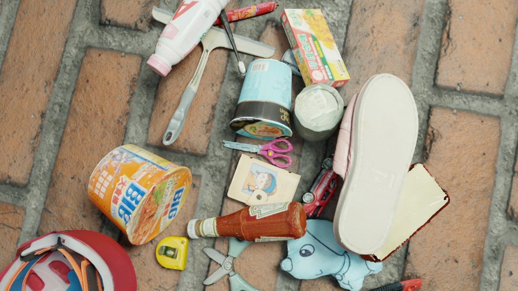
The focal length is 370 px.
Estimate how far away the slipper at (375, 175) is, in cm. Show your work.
Opposite edges: (394, 75), (349, 252)
Real span across the view: about 27.3 cm
Span in the image = sqrt((394 - 349)^2 + (252 - 75)^2) = 183 px
Distance from the camera = focal length * real span / span in the image = 370 * 27.3 / 183 = 55.2 cm
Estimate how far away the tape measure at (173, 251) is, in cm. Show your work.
Opposite edges: (171, 235), (171, 269)
Real span across the view: about 6.0 cm
Span in the image = 269 - 235 = 34 px
Distance from the camera = focal length * real span / span in the image = 370 * 6.0 / 34 = 65.3 cm
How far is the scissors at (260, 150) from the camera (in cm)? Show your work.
Opposite edges: (223, 140), (290, 165)
Real span across the view: about 12.9 cm
Span in the image = sqrt((290 - 223)^2 + (165 - 140)^2) = 72 px
Distance from the camera = focal length * real span / span in the image = 370 * 12.9 / 72 = 66.3 cm
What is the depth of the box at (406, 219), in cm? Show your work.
Opposite edges: (424, 165), (370, 261)
Real span across the view: about 17.7 cm
Span in the image = sqrt((424 - 370)^2 + (261 - 165)^2) = 110 px
Distance from the camera = focal length * real span / span in the image = 370 * 17.7 / 110 = 59.5 cm
